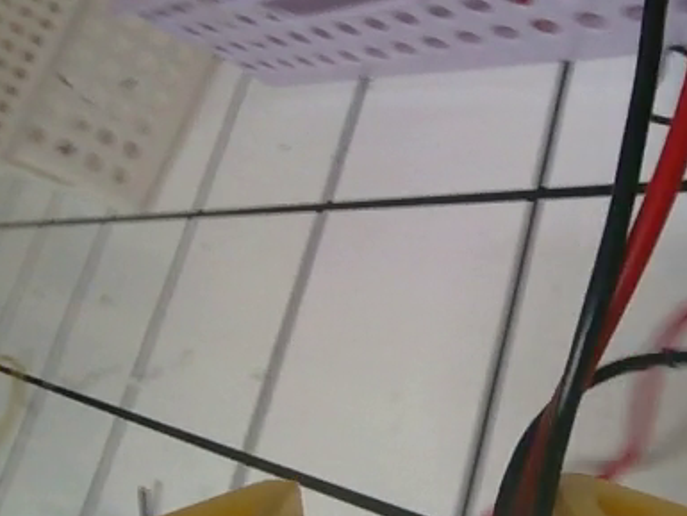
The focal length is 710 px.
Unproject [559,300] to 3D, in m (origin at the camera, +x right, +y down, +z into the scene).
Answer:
(0.060, 0.012, 0.190)

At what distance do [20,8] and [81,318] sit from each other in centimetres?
29.0

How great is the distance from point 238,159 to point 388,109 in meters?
0.10

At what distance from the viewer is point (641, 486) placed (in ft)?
0.51

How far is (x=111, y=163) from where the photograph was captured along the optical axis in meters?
0.38

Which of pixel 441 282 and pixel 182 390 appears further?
pixel 182 390

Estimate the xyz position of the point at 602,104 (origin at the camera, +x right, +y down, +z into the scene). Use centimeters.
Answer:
(7.7, -4.6, 20.4)

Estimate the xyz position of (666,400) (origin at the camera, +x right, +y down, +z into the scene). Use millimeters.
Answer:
(76, 34, 159)

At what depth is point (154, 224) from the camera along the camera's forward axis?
0.39 m

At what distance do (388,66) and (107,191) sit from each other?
0.18 metres

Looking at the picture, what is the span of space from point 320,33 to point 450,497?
165mm

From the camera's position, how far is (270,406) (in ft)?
0.86

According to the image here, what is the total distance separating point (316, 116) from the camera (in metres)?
0.31

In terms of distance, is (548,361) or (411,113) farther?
(411,113)

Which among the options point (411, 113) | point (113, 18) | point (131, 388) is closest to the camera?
point (411, 113)

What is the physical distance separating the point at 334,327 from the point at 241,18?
0.12 metres

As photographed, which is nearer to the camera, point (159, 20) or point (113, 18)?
point (159, 20)

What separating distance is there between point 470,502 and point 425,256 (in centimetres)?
8.1

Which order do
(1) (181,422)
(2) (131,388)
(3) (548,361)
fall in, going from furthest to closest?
(2) (131,388)
(1) (181,422)
(3) (548,361)

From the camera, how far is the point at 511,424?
0.19m

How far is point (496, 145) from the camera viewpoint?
0.23 m

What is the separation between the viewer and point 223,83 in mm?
392

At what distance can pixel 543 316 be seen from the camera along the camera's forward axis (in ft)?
0.63
